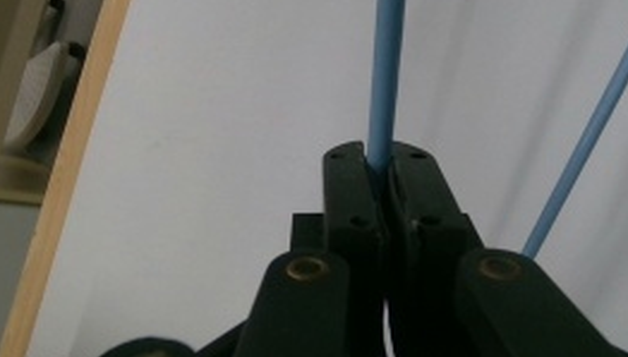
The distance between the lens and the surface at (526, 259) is 74 mm.
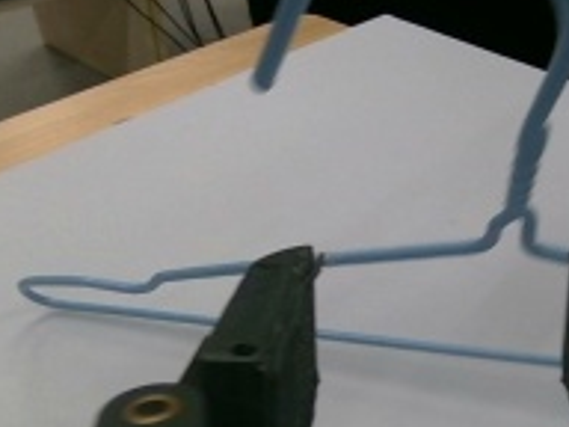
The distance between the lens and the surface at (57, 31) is 1883 mm.
